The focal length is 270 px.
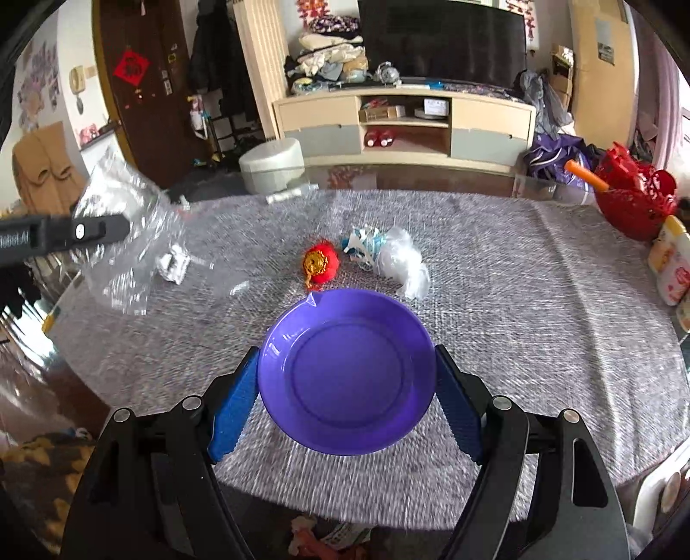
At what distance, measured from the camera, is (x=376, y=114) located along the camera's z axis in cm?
127.4

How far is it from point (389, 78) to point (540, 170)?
40.07 inches

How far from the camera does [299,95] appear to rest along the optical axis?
1291mm

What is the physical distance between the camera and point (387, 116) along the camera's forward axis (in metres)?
1.29

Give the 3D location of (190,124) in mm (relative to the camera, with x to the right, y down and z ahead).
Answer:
(-1347, -1391, 1721)

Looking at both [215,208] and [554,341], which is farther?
[215,208]

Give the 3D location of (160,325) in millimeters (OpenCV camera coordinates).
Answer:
(-210, 47, 248)

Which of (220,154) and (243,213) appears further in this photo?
(220,154)

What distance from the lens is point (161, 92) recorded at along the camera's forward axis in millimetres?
1435

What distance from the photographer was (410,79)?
1268 millimetres

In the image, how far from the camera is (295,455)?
15.1 centimetres

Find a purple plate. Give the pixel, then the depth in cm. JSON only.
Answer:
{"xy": [345, 374], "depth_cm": 11.1}

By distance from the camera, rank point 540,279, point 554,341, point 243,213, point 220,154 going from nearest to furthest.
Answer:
point 554,341 → point 540,279 → point 243,213 → point 220,154

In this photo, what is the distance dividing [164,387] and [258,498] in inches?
5.39

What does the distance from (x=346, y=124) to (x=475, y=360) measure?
1470 millimetres

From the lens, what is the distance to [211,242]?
1.142 feet

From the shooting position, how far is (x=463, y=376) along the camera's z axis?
0.09 meters

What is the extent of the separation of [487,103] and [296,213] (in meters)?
1.30
